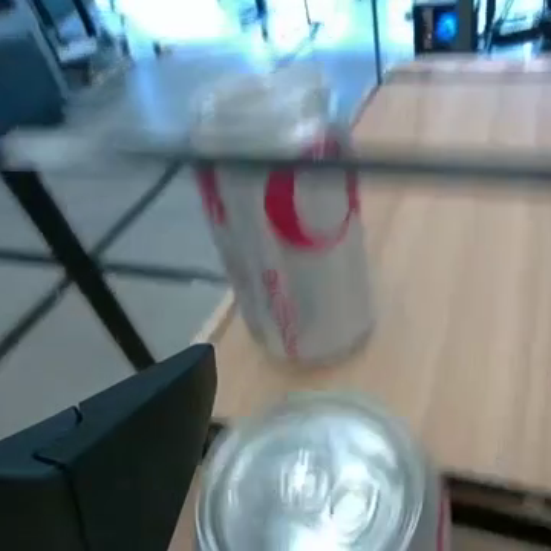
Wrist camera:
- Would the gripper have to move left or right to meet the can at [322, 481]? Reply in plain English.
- Left, as far as I can tell.
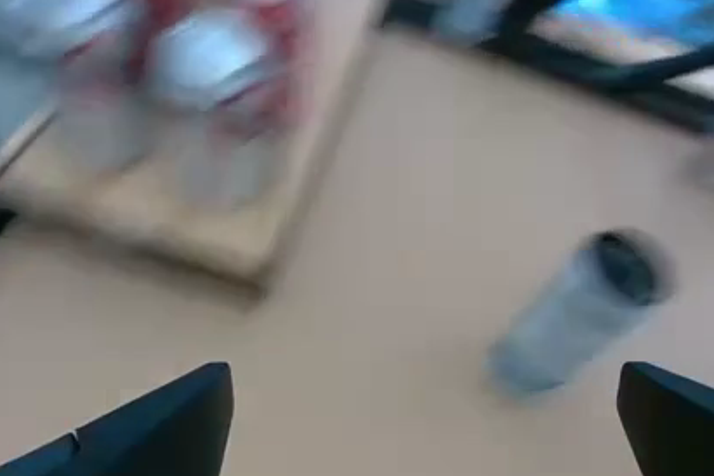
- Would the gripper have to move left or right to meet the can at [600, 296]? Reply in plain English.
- Right, as far as I can tell.
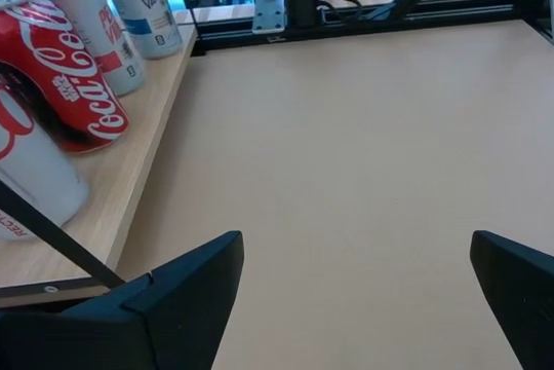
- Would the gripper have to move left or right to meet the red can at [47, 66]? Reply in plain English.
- Left, as far as I can tell.
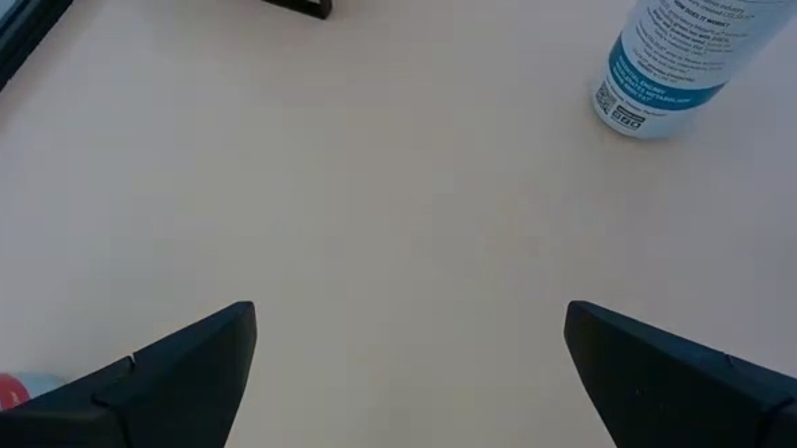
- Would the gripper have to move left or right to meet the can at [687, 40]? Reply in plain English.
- Right, as far as I can tell.
